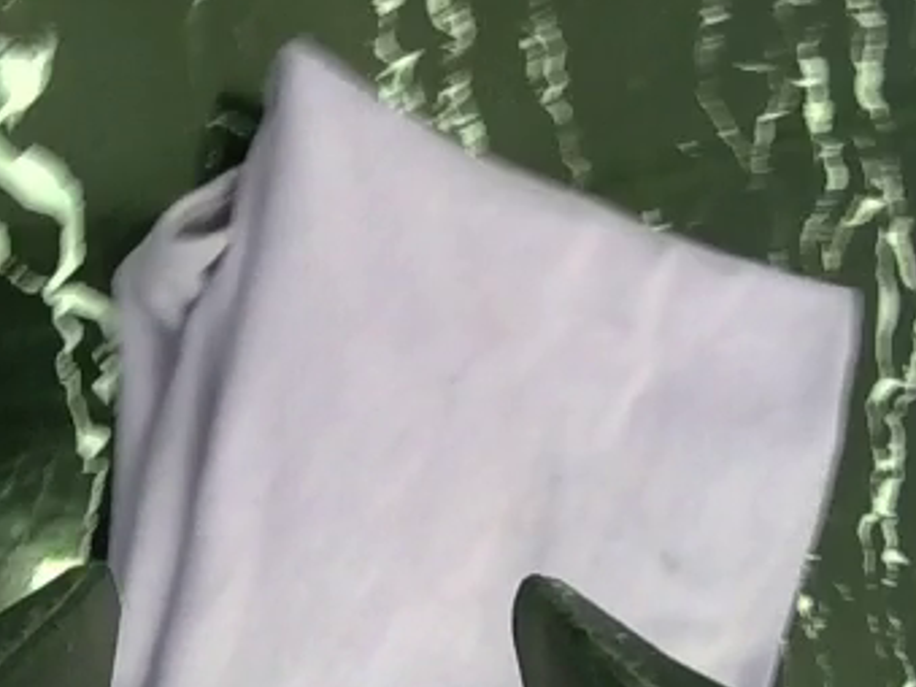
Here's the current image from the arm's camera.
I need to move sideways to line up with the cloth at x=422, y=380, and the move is 2.8 centimetres right.
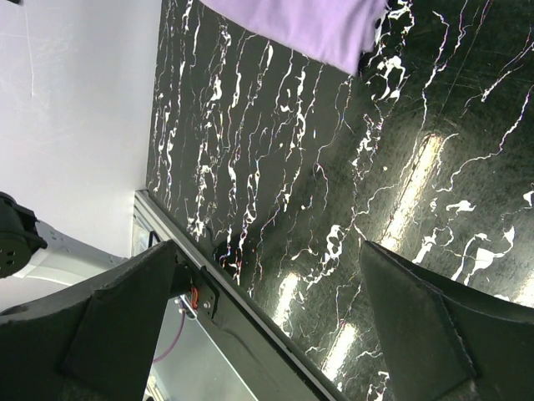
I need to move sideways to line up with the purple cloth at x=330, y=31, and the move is 6.7 centimetres right.
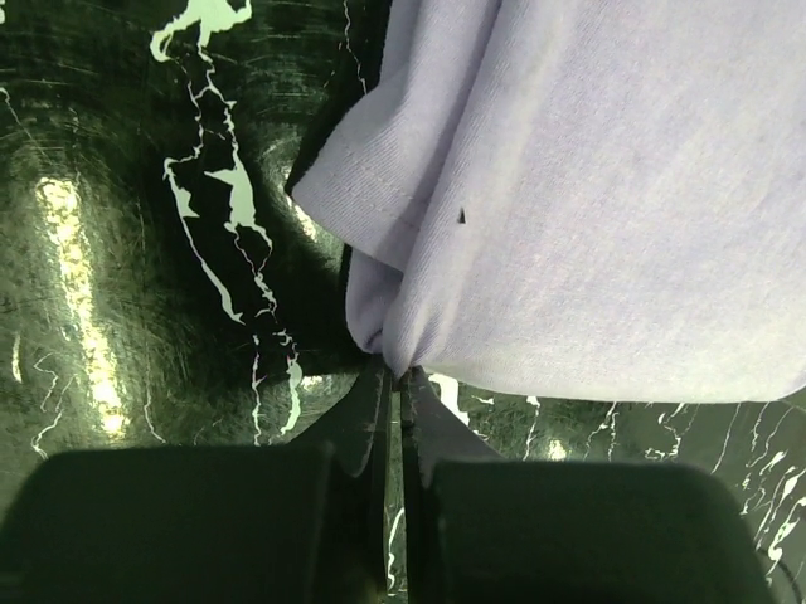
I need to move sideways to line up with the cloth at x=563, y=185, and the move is 4.6 centimetres right.
